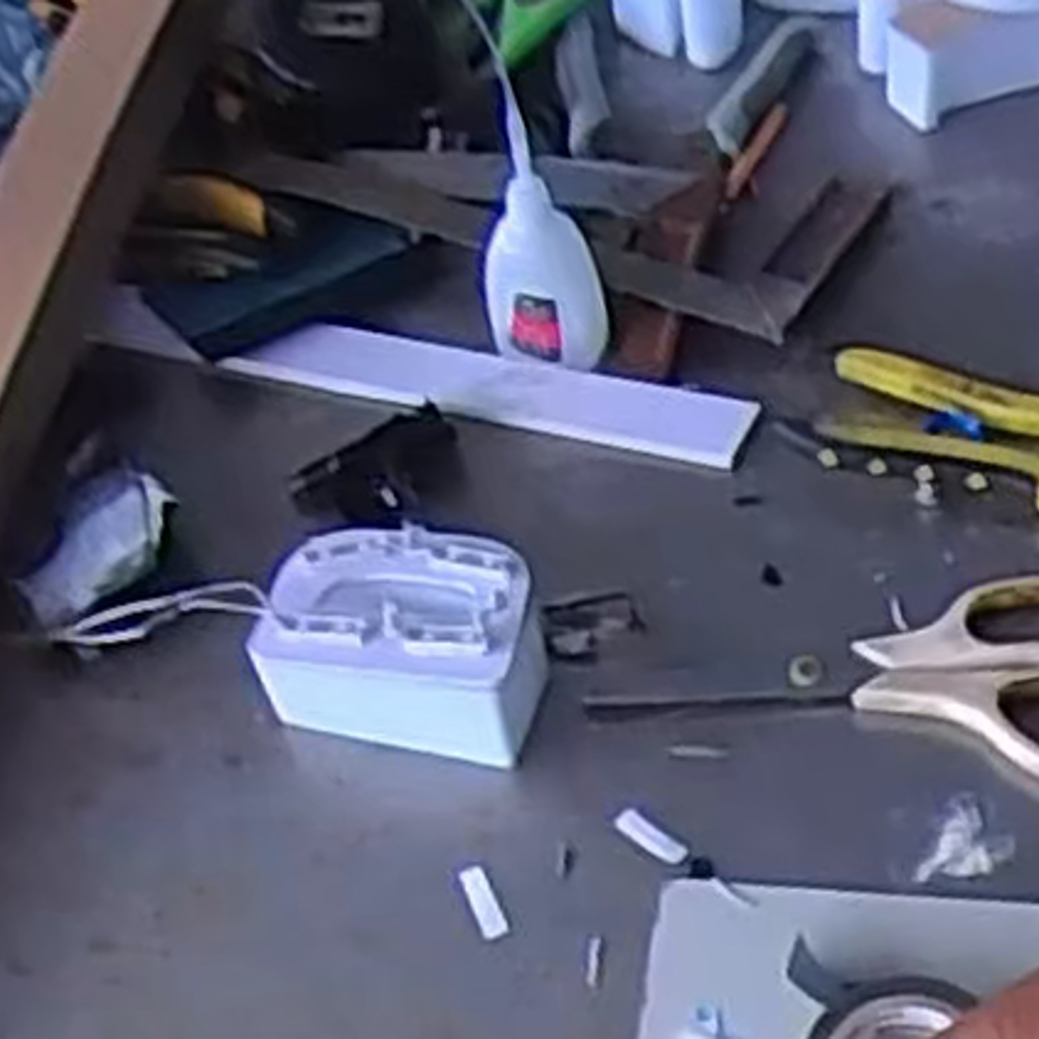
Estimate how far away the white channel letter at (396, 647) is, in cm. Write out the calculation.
Opposite edges: (245, 651), (546, 651)
Real size ≈ 9.7 cm
Apparent size = 546 − 245 = 301 px
Focal length ≈ 1810 px
Distance from the camera = focal length × real size / apparent size = 1810 × 9.7 / 301 = 58.3 cm
